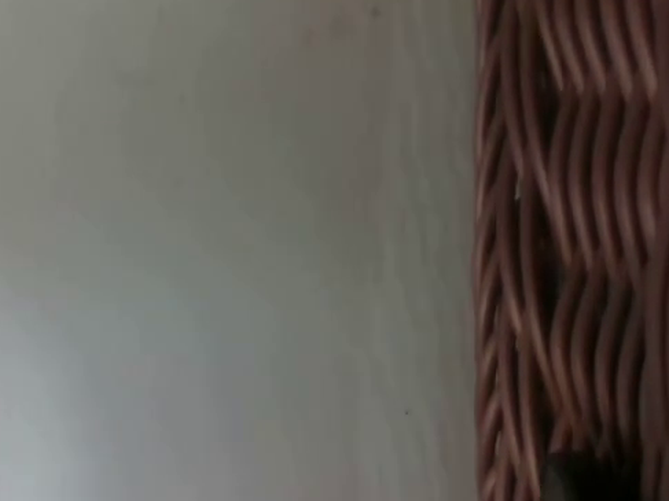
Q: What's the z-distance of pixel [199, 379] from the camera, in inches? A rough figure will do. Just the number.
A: 6
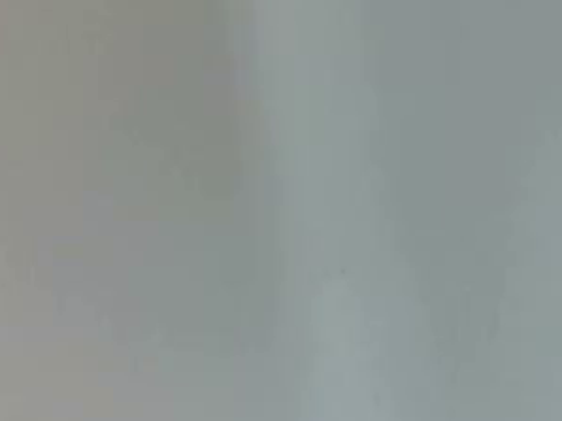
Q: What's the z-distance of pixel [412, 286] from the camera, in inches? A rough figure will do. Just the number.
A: 19
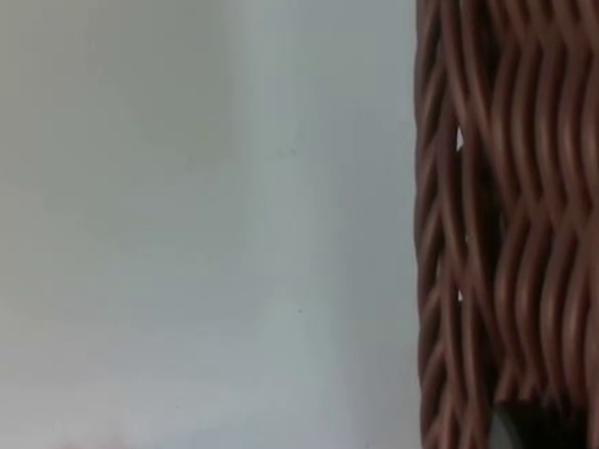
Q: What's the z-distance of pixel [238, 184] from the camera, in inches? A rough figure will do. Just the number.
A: 17
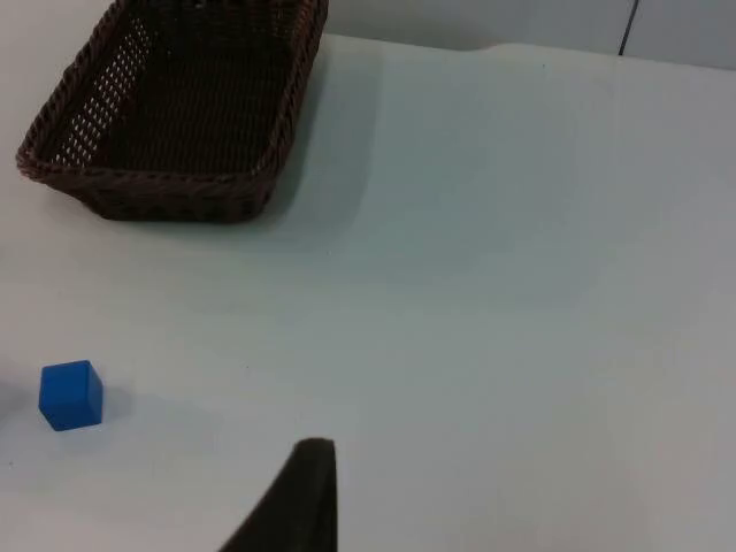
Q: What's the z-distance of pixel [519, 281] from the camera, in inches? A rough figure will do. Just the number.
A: 20
